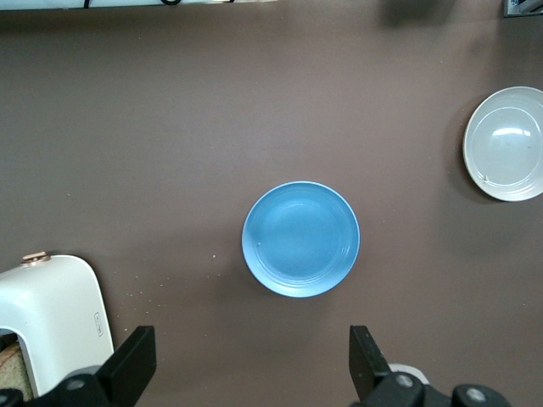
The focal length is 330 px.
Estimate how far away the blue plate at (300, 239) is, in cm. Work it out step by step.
Actual span ≈ 19.7 cm
Edges: (259, 281), (342, 197)
Span in the image = sqrt((342 - 259)^2 + (281 - 197)^2) = 118 px
Distance from the camera = focal length * actual span / span in the image = 330 * 19.7 / 118 = 55.1 cm
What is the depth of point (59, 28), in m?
0.51
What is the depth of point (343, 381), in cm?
60.6
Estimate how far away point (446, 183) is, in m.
0.59
